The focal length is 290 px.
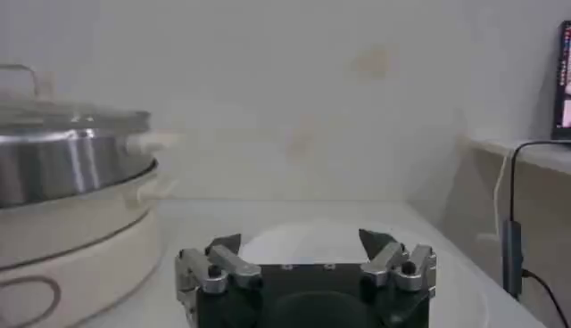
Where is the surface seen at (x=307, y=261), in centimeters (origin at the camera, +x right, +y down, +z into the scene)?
(3.0, 14.3, 44.5)

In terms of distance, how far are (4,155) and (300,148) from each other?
0.512 meters

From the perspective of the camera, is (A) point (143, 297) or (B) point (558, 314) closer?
(A) point (143, 297)

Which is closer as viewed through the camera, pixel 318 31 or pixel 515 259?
pixel 515 259

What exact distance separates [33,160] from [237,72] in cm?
44.6

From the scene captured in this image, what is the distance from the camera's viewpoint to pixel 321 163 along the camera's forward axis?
2.252 ft

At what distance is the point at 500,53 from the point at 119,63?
0.837 metres

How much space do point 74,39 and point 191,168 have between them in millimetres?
363

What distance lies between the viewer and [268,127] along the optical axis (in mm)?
664

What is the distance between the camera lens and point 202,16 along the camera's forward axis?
606 mm

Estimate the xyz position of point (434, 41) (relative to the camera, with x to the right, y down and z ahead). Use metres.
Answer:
(0.320, -0.276, 0.626)

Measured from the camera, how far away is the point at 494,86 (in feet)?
2.143

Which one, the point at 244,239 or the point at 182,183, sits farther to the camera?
the point at 182,183

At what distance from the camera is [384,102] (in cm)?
65.6

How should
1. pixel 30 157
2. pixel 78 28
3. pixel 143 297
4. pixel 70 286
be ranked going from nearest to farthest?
pixel 30 157, pixel 70 286, pixel 143 297, pixel 78 28

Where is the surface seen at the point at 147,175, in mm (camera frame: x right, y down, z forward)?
(-173, 8, 358)

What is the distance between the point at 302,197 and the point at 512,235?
41.1cm

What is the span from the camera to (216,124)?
659 mm

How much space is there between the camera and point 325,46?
2.050 ft

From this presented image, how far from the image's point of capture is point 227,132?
0.665 metres

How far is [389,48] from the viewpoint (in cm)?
62.8

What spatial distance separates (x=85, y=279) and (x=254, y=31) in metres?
0.532

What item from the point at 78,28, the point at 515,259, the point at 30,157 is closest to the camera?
the point at 30,157
